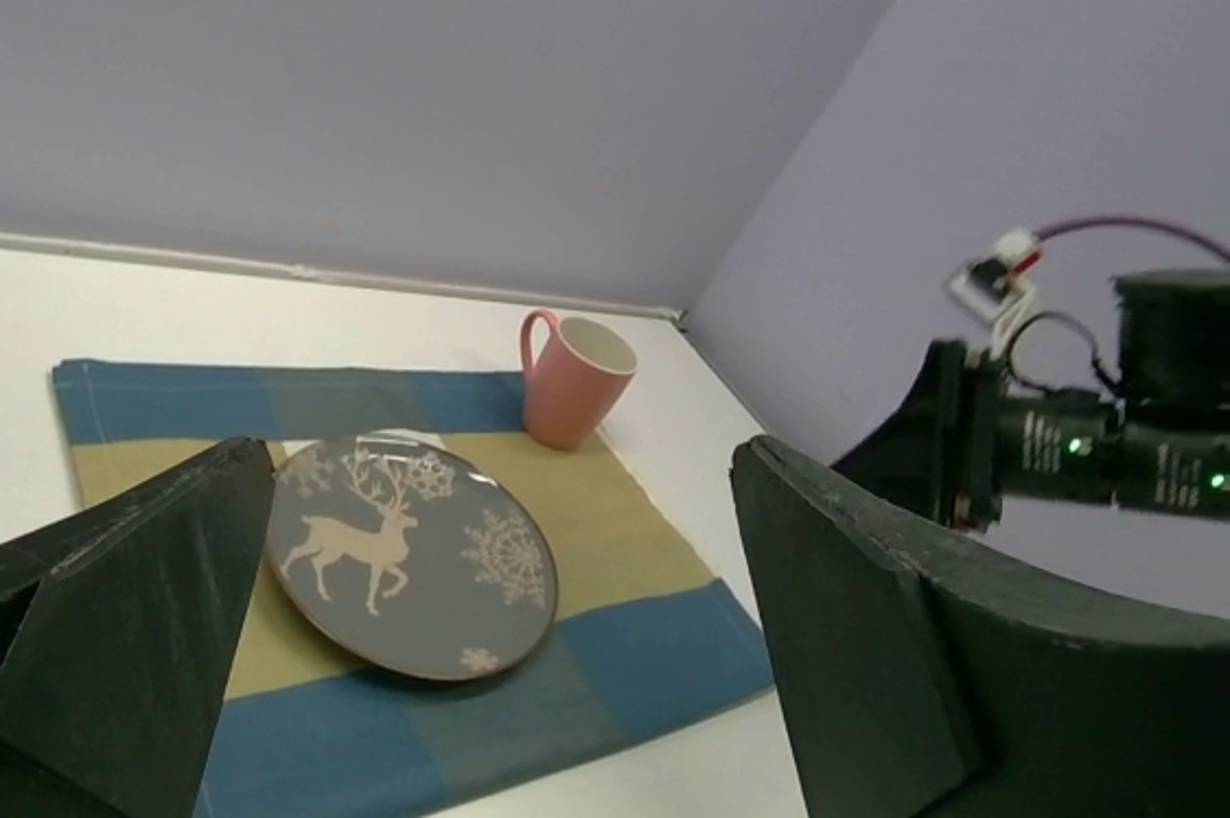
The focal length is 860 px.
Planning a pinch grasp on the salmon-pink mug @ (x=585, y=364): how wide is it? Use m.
Something like 0.095 m.
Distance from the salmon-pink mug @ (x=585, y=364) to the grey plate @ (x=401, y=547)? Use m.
I get 0.226 m.
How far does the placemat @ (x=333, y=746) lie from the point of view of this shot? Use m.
It's about 0.461 m away.
